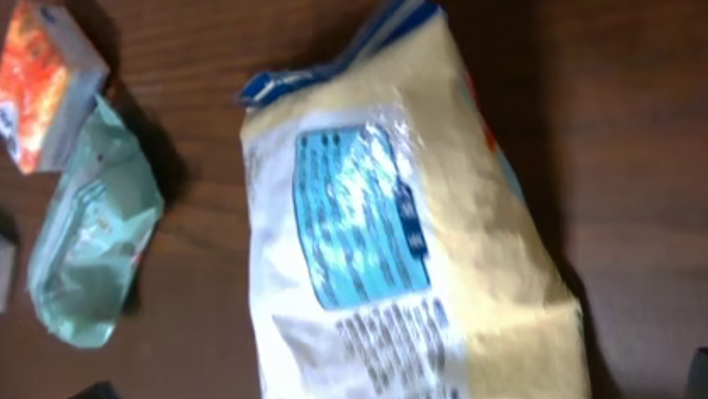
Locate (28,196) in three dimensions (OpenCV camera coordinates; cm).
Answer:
(-20.1, -0.2, 35.1)

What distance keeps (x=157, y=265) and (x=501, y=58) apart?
20.5cm

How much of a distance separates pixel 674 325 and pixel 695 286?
1.4 cm

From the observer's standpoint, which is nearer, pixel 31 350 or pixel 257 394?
pixel 257 394

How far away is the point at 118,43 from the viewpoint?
29.1cm

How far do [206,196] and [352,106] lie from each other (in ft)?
0.458

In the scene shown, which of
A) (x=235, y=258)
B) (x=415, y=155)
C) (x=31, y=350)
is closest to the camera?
(x=415, y=155)

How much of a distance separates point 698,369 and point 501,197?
0.072 meters

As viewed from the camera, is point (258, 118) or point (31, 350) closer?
point (258, 118)

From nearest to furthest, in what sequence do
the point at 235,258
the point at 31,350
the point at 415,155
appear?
1. the point at 415,155
2. the point at 235,258
3. the point at 31,350

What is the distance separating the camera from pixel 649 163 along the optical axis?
16.8cm

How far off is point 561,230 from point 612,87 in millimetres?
49

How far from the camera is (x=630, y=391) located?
178mm

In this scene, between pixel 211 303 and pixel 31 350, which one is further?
pixel 31 350

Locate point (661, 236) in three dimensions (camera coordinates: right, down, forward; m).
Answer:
(0.098, 0.012, 0.168)

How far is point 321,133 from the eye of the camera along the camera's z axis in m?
0.158

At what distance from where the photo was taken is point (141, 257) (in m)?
0.301

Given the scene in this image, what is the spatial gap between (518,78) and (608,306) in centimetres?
8.3

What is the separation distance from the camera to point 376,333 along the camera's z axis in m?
0.162

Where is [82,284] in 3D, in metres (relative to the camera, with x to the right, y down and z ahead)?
(-0.135, 0.043, 0.283)

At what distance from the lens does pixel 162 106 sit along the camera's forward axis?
0.279 m

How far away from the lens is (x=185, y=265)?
284 mm

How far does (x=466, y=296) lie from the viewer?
0.498ft
